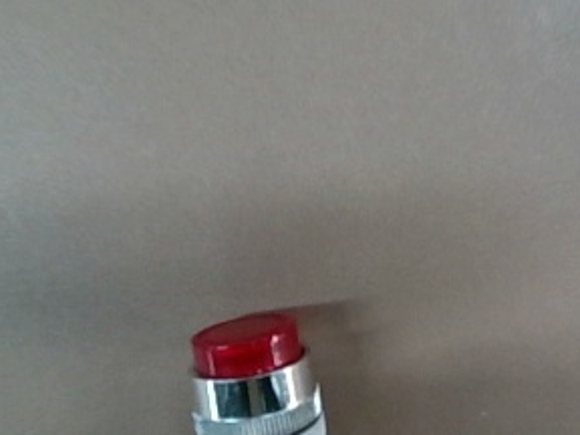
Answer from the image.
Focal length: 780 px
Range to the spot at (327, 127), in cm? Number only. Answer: 18
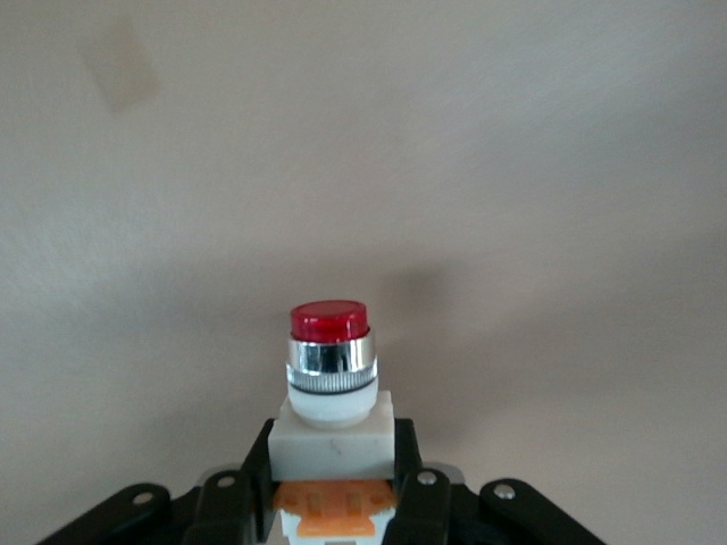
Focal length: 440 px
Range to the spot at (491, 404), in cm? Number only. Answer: 20
